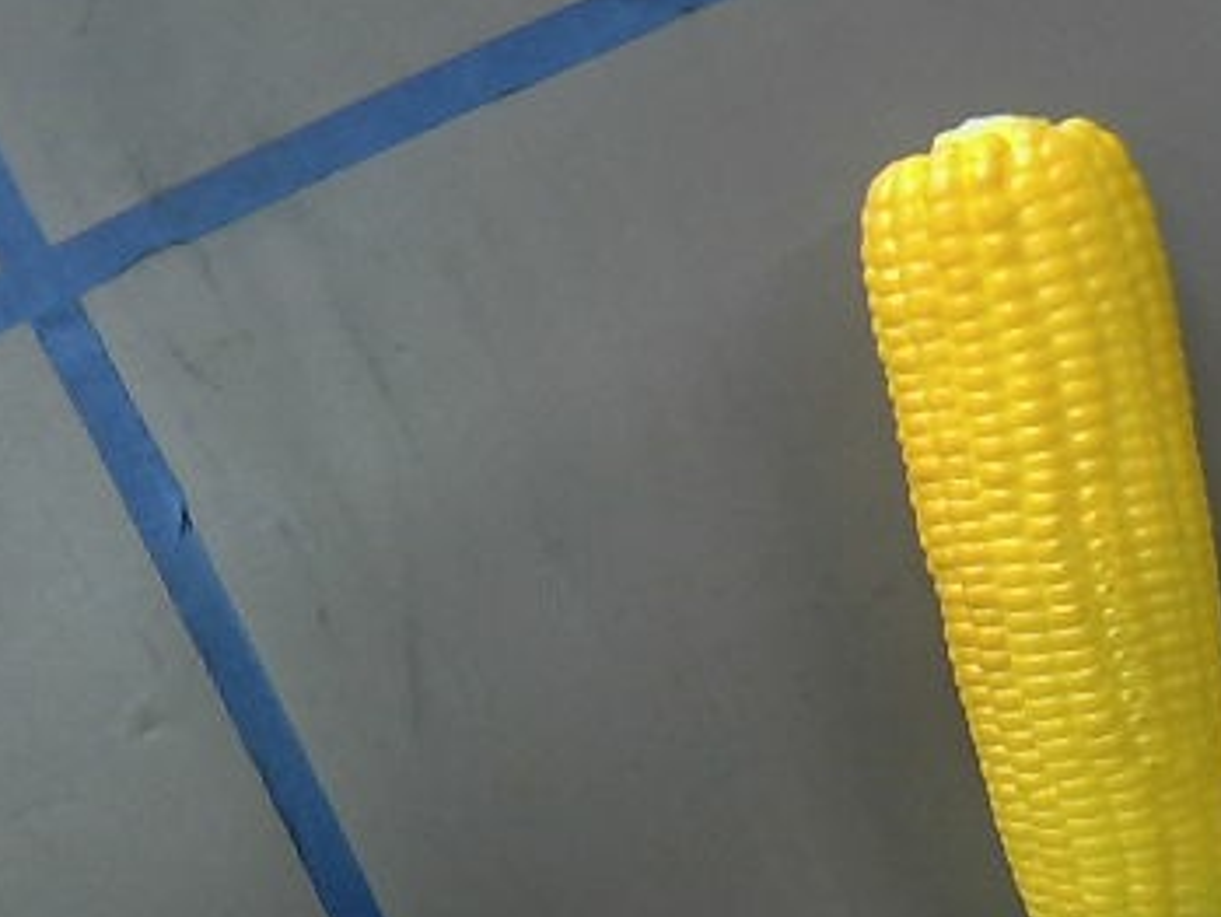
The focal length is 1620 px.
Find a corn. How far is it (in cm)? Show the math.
Location: (1019, 271)
Endpoints: (950, 646), (1217, 588)
Apparent span = √((1217 - 950)² + (646 - 588)²) = 273 px
Physical span ≈ 4.7 cm
Distance = focal length · physical span / apparent span = 1620 · 4.7 / 273 = 27.9 cm
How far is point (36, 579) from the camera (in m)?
0.31
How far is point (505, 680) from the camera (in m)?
0.31
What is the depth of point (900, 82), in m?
0.30
